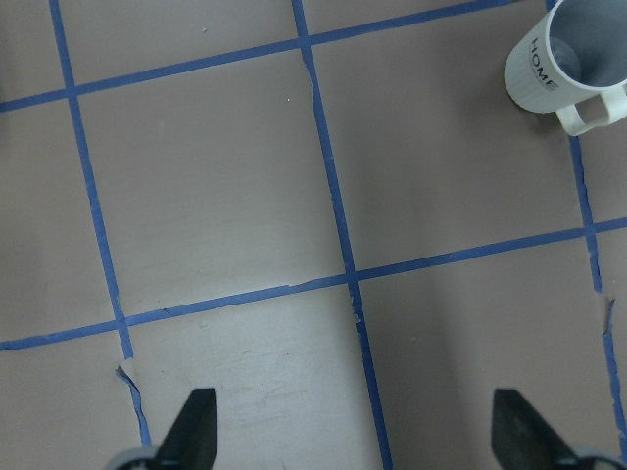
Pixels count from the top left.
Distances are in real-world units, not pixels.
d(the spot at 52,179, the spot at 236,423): 12.3 in
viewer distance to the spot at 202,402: 5.3 in
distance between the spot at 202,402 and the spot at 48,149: 16.7 in
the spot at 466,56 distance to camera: 17.5 in
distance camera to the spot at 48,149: 18.0 in
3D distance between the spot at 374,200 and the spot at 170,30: 10.4 in
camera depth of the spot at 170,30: 17.7 in
